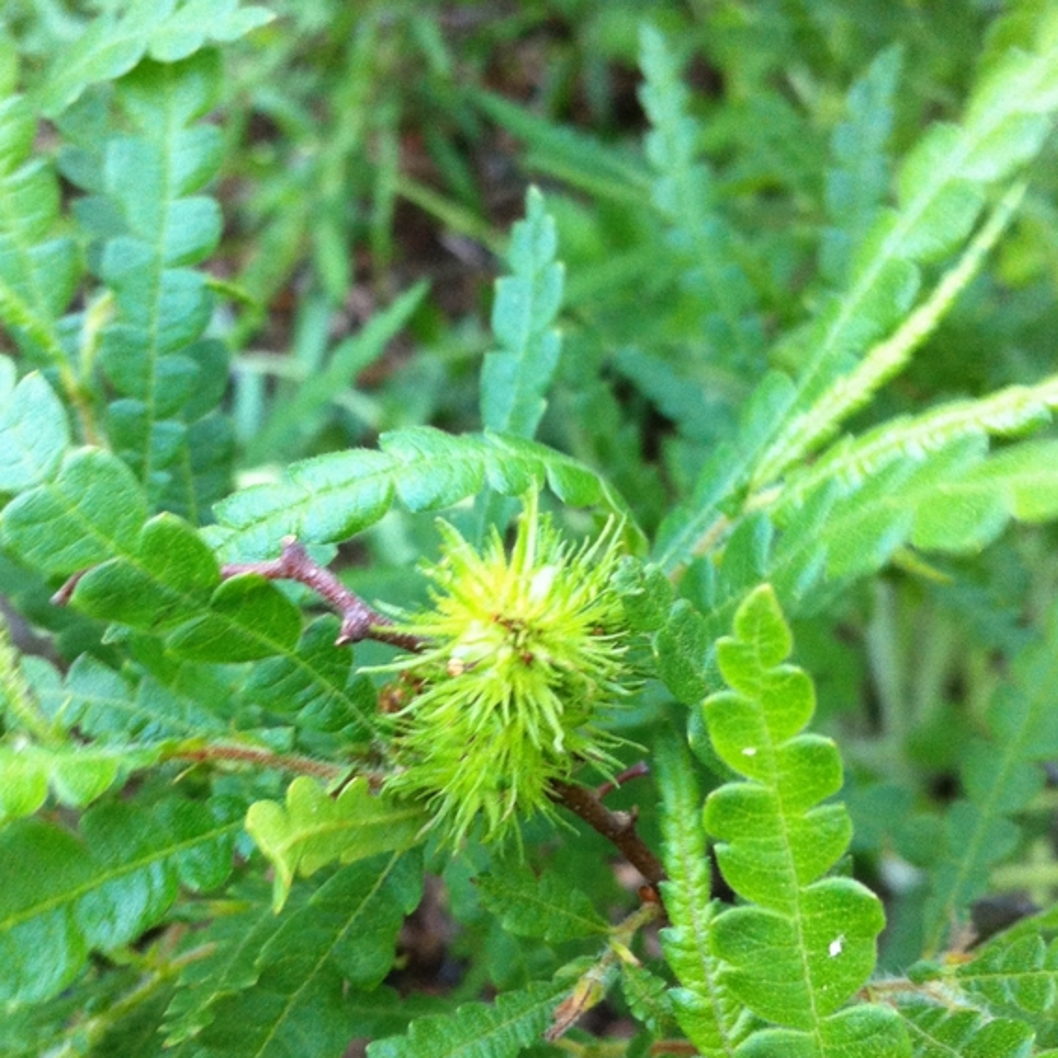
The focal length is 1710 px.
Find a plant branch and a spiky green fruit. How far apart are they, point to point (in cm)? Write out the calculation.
Plant branch: at (331, 596), depth ≈ 14.7 cm
Spiky green fruit: at (512, 674), depth ≈ 13.8 cm
Offset in the image plane ≈ 1.7 cm
Depth offset = 14.7 - 13.8 = 0.9 cm
Straight-line distance = sqrt(offset in the image plane^2 + depth offset^2) = sqrt(1.7^2 + 0.9^2) = 1.9 cm
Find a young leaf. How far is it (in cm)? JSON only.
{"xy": [525, 327], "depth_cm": 17.6}
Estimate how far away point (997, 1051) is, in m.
0.149
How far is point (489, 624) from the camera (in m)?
0.138
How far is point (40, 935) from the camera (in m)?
0.140
